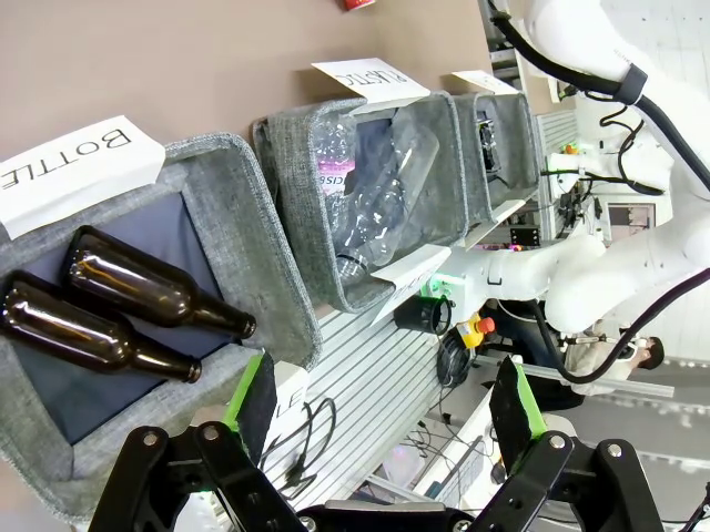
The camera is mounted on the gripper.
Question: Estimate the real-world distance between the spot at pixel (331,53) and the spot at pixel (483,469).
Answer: Approx. 1022mm

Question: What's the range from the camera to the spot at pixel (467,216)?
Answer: Approx. 583mm

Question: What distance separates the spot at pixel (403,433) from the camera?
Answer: Approx. 842mm

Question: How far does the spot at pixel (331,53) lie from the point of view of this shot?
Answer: Approx. 478mm

